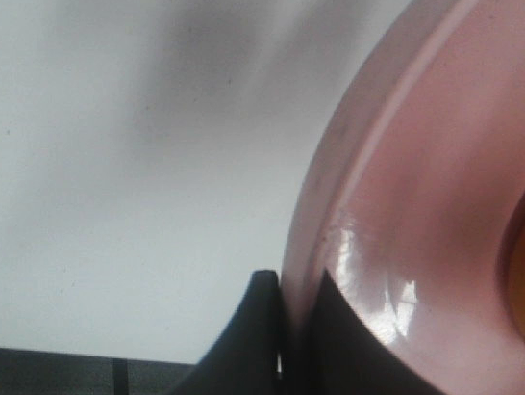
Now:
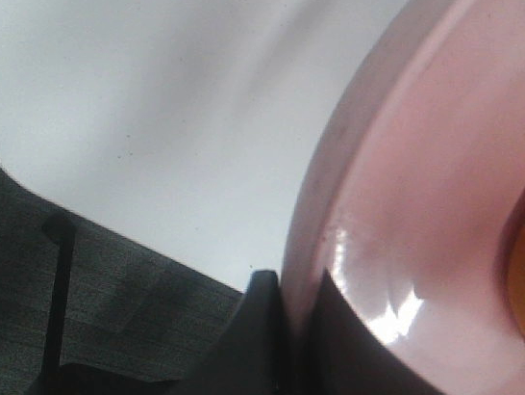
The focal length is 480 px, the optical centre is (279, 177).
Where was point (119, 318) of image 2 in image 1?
hidden
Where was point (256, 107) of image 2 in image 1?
[173, 217]
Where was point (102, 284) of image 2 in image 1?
hidden
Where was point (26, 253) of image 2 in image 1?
hidden
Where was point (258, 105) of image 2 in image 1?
[174, 215]
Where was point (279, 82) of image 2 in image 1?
[191, 187]
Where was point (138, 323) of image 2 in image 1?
hidden
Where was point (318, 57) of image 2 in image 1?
[227, 150]
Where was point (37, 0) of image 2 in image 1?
out of view
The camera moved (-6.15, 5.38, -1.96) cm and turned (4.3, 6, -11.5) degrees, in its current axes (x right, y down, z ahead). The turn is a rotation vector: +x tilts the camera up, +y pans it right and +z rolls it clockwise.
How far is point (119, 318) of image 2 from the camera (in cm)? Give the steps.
In image 1: hidden, so can't triangulate
Depth ≈ 100.4 cm
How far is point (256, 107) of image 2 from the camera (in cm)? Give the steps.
In image 1: (173, 217)
Lens distortion: small
Without the rotation = (173, 217) rotated by (-4.3, -6, 11.5) degrees = (108, 227)
Disparity in x = 108 - 256 = -148 px
Pixels from centre = 108 - 279 = -171 px
Depth = (focal length · move right - pixels from centre · move ahead) / disparity = (480 · (-6.15) - (-171) · (-1.96)) / (-148) = (-2952 - 335.16) / (-148) = -3287.16 / (-148) = 22.2 cm
